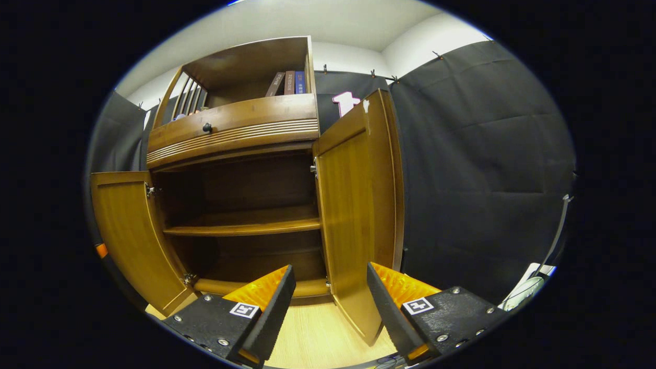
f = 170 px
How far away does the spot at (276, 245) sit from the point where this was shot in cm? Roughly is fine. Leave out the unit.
79

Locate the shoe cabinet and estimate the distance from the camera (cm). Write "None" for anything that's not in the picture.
(237, 131), 36 cm

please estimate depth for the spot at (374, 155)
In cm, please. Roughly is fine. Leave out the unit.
15

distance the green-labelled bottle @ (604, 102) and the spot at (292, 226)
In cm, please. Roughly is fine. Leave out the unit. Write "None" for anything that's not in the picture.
None

